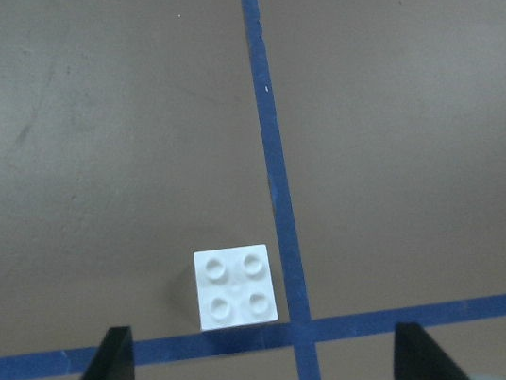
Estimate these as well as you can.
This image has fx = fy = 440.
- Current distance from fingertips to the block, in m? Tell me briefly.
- About 0.025m.
